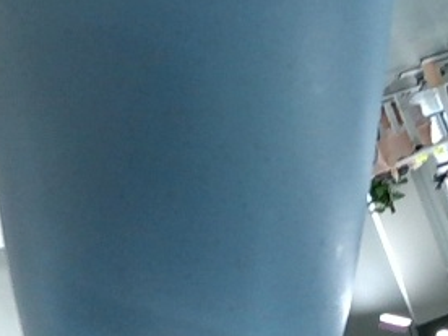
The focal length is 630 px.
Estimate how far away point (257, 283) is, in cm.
10.2
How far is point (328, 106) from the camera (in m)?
0.10
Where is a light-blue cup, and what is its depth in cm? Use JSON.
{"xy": [180, 112], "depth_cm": 8.8}
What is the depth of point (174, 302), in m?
0.10
